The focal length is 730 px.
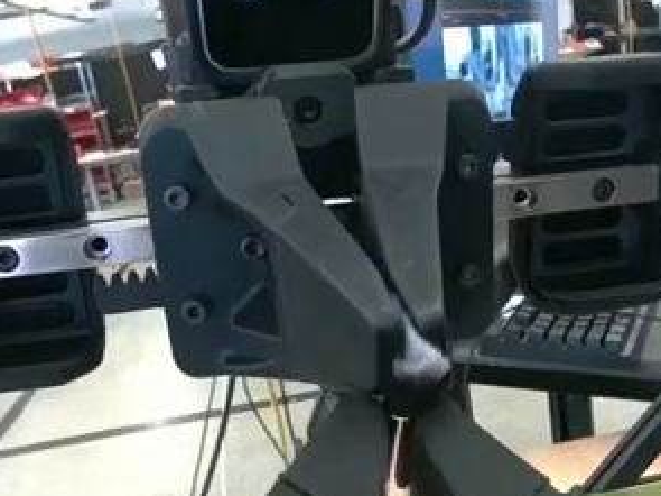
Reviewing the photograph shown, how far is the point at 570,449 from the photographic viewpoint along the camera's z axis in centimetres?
71.8

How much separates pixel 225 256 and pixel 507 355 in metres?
0.690

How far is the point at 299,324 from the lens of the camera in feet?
0.389

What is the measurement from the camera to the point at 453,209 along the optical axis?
157 millimetres

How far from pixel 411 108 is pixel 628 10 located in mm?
4838

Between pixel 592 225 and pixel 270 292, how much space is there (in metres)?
0.090

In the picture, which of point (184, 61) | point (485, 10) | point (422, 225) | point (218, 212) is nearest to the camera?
point (422, 225)

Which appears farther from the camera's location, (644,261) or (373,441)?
(644,261)

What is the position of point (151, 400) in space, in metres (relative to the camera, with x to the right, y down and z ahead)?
(-0.765, 0.651, 3.050)

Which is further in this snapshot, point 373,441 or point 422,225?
point 422,225

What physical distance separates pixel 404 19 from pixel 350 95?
32 mm

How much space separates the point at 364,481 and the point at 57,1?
457.9cm

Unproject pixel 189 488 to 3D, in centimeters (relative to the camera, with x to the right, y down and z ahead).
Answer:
(-46.5, 78.9, 233.4)

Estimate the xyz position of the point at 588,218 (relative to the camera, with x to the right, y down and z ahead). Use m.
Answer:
(0.066, -0.007, 0.188)

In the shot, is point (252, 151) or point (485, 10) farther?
point (485, 10)

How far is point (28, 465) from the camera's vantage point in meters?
2.651

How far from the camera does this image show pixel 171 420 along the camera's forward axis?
9.278 ft

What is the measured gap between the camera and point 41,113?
0.153m

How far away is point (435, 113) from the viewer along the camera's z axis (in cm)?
15.0

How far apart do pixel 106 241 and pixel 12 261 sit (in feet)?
0.070

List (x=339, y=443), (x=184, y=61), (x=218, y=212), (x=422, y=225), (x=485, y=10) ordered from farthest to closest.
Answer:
(x=485, y=10)
(x=184, y=61)
(x=218, y=212)
(x=422, y=225)
(x=339, y=443)

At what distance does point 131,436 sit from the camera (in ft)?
9.047

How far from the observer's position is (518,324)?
2.655 feet
